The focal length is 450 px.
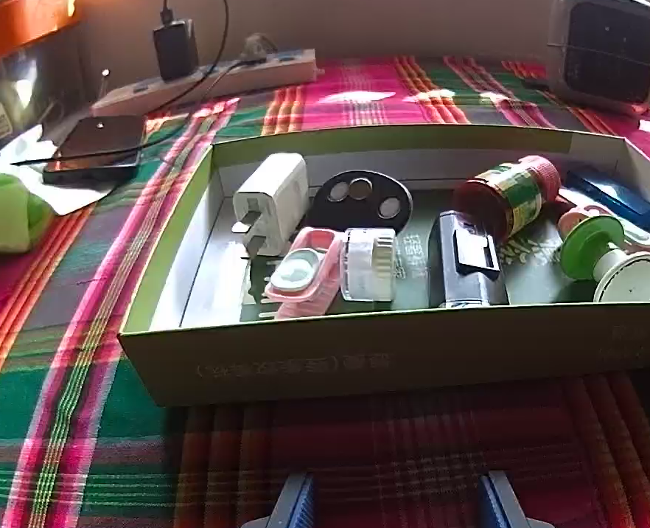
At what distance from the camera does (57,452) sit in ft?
0.456

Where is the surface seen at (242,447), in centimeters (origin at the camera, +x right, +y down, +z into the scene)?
(-2.7, 5.6, 13.4)

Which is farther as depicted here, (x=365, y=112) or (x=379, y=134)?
(x=365, y=112)

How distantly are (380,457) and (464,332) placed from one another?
4.5 centimetres

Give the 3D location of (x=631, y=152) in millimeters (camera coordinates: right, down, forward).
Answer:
(174, -77, 220)

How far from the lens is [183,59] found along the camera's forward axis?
0.464m

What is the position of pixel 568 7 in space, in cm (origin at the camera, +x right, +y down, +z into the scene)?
(21.5, -26.6, 34.6)

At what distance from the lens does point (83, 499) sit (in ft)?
0.403

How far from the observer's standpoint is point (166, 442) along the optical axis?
138 mm

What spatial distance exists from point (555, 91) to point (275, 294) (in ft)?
1.314

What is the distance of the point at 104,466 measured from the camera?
0.436 feet

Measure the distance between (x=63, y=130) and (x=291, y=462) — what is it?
582 millimetres

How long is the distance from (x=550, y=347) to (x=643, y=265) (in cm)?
6.2

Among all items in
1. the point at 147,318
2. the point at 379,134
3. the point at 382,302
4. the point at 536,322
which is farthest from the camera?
the point at 379,134

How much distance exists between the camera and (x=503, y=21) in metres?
0.531

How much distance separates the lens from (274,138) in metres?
0.241

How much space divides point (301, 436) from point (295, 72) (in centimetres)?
41.4

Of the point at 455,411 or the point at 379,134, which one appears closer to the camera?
the point at 455,411

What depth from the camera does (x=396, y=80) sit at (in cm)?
44.9

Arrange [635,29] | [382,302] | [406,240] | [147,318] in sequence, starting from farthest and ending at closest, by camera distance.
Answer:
[635,29]
[406,240]
[382,302]
[147,318]

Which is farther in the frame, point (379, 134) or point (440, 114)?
point (440, 114)

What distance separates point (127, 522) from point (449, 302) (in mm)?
126

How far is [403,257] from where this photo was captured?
0.646 ft
